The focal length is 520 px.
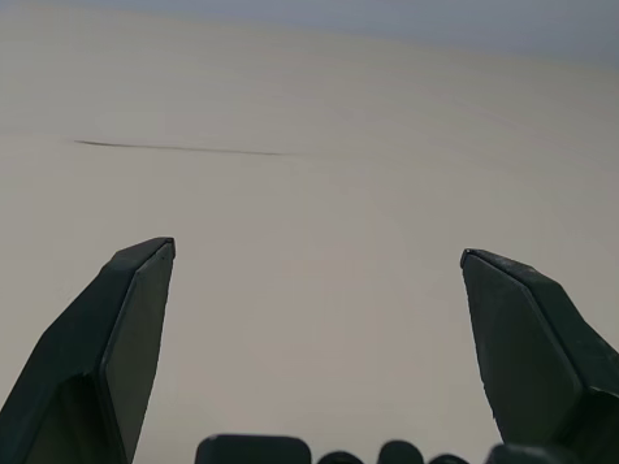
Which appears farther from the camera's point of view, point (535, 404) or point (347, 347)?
point (347, 347)

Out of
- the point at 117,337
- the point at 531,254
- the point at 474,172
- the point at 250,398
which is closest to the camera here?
the point at 117,337

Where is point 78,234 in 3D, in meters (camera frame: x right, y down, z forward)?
(-0.133, 0.002, 0.291)

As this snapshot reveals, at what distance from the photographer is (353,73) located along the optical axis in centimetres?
63.9

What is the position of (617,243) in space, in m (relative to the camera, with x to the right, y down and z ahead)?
(0.215, 0.008, 0.371)

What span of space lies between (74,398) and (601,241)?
1.257 feet

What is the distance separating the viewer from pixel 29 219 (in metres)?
0.298

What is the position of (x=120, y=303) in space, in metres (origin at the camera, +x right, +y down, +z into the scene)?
(-0.033, 0.012, 0.087)

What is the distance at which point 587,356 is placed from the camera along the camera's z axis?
81mm

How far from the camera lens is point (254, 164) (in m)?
0.401

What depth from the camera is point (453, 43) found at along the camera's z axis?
32.82 inches

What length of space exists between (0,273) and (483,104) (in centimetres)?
52.4

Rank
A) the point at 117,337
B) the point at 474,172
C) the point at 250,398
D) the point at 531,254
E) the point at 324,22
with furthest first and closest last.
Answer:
the point at 324,22
the point at 474,172
the point at 531,254
the point at 250,398
the point at 117,337

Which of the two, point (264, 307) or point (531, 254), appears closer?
point (264, 307)

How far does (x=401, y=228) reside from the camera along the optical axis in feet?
1.144

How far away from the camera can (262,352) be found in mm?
235

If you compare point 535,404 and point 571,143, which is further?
point 571,143

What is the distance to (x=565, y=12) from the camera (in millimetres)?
814

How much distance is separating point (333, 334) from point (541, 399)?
168mm

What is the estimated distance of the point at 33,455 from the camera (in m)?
0.063

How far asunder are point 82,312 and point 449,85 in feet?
2.081

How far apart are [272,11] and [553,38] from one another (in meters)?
0.447

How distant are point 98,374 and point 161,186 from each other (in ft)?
0.954
